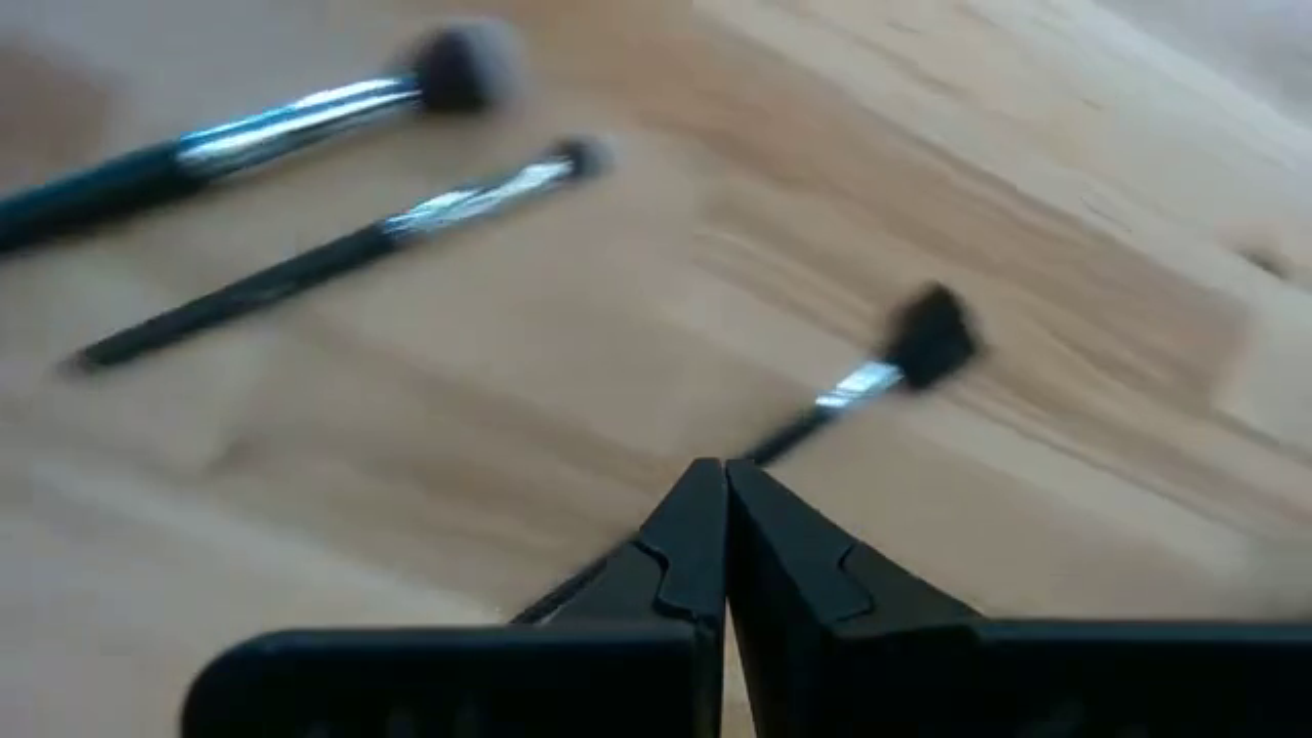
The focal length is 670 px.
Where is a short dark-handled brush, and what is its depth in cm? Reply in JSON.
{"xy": [577, 160], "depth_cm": 17.2}
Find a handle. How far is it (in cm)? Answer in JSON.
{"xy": [144, 181], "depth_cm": 14.9}
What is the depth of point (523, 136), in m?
0.17
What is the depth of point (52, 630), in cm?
15.9
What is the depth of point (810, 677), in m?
0.06
